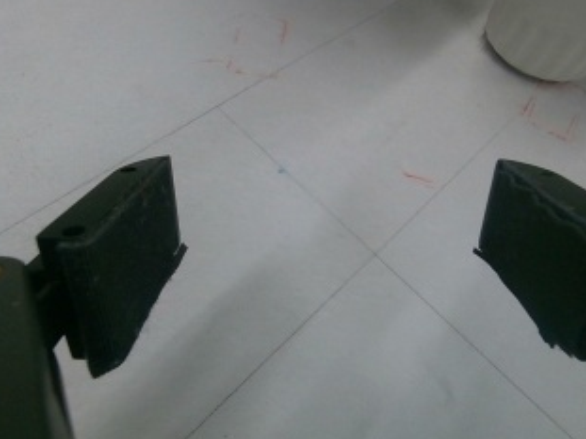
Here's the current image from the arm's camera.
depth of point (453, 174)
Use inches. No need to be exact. Approx. 7 in.
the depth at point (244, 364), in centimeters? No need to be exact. Approx. 13 cm.
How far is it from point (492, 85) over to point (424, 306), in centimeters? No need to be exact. Approx. 13 cm.
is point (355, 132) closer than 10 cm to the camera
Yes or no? No.
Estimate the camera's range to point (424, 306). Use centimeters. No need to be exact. Approx. 15 cm.
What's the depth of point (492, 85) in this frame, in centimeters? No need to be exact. Approx. 21 cm.
